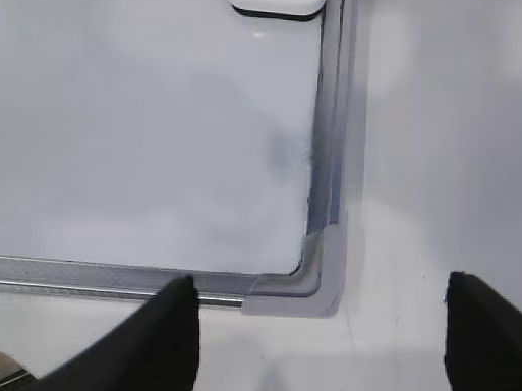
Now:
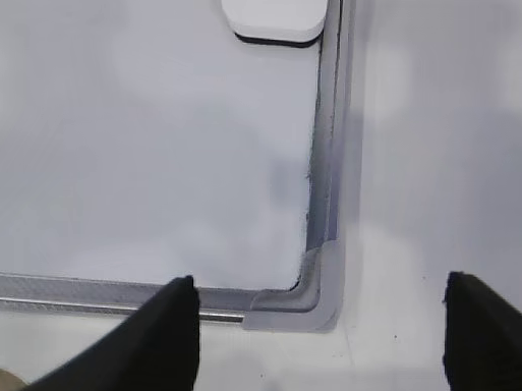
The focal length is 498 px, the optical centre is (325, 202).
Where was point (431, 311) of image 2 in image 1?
[434, 299]
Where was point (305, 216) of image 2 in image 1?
[306, 199]
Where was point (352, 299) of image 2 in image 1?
[354, 283]
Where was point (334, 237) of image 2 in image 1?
[336, 221]
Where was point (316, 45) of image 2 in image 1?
[318, 19]
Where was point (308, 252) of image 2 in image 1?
[309, 235]
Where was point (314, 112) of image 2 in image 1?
[316, 90]
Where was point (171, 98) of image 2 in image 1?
[167, 74]
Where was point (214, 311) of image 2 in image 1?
[212, 295]
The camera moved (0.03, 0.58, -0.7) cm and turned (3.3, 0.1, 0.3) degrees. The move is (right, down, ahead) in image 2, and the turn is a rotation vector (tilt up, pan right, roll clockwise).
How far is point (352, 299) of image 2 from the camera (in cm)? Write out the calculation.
Match in image 1: (354, 283)
Lens distortion: small
Without the rotation = (354, 283) rotated by (-3.3, -0.1, -0.3) degrees = (354, 313)
Parallax in y = 313 - 299 = 14 px
Pixels from centre = 313 - 202 = 111 px
Depth = (focal length * move down - pixels from centre * move ahead) / parallax = (498 * 0.58 - 111 * (-0.7)) / 14 = (288.84 - (-77.7)) / 14 = 366.54 / 14 = 26.2 cm
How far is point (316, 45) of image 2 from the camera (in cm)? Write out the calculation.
Match in image 1: (318, 19)
Lens distortion: small
Without the rotation = (318, 19) rotated by (-3.3, -0.1, -0.3) degrees = (316, 51)
Parallax in y = 51 - 45 = 6 px, too small to triangulate
Depth by eye: about 30.9 cm
